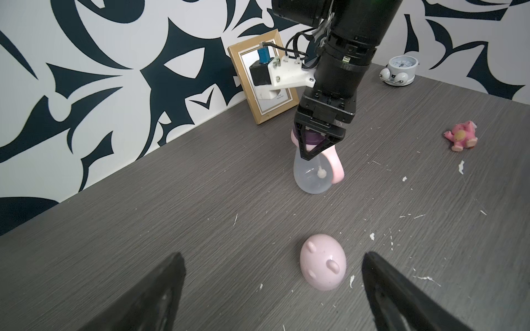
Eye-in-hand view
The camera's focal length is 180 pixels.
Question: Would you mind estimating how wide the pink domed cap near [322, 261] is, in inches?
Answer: 2.5 inches.

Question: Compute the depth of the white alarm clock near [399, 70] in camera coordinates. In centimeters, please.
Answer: 53.9 centimeters.

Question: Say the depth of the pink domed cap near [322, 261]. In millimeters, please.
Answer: 245 millimeters.

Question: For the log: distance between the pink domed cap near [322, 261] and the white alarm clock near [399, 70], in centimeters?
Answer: 56.3 centimeters.

